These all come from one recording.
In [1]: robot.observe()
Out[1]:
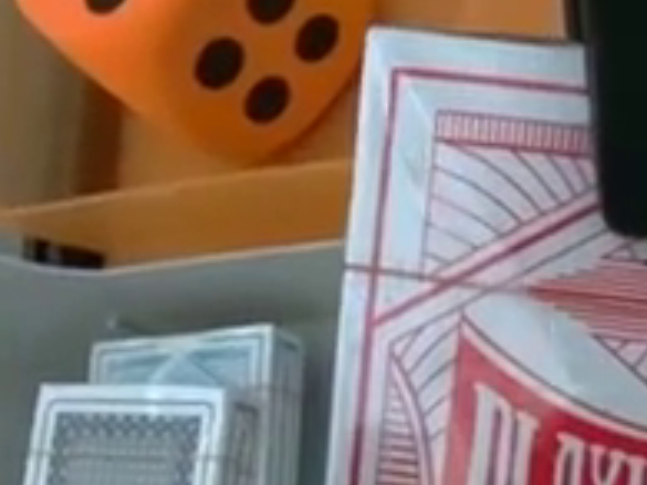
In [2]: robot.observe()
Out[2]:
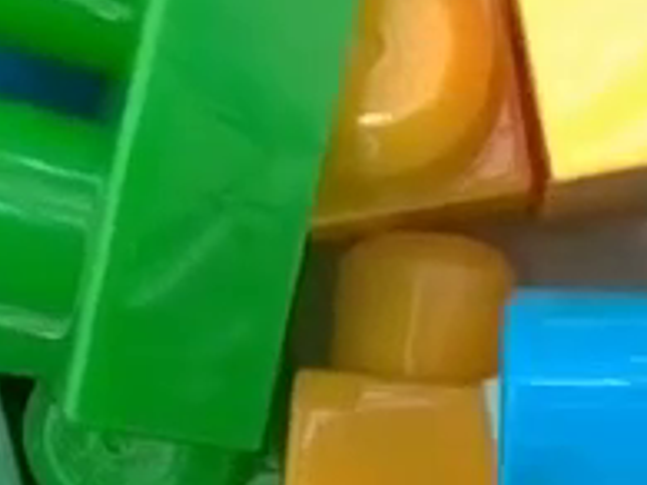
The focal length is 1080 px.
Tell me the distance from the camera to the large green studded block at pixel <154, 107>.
~10.5 cm
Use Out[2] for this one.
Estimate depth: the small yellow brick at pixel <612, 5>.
~10.7 cm
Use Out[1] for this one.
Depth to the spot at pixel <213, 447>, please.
~30.2 cm
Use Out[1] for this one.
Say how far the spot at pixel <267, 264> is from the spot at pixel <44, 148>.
~12.3 cm
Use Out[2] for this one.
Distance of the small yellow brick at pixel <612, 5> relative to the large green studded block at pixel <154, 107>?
~4.5 cm
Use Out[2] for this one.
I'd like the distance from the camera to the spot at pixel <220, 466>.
~14.0 cm
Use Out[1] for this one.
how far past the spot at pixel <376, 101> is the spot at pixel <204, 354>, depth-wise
~24.0 cm
